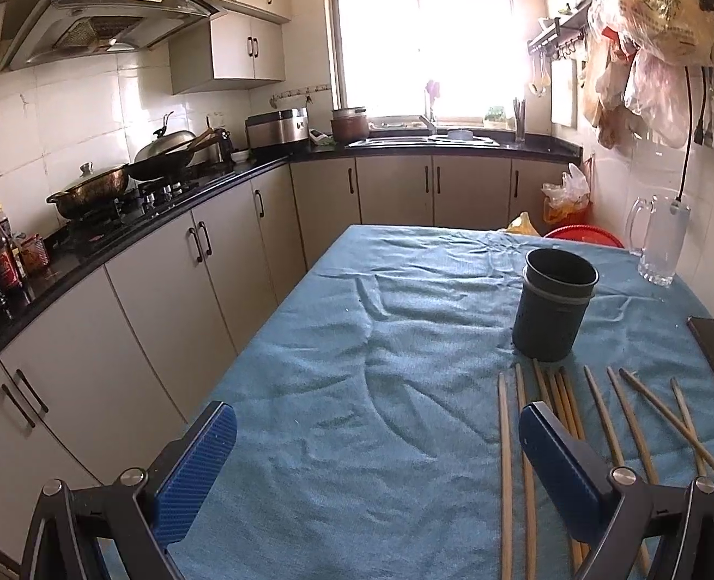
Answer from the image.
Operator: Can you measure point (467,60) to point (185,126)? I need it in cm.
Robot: 169.7
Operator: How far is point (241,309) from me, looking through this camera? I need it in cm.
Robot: 135.5
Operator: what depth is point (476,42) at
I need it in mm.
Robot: 1547
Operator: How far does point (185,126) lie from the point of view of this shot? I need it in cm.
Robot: 151.9
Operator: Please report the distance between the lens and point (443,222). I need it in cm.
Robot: 157.9
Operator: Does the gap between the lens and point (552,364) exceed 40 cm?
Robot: no
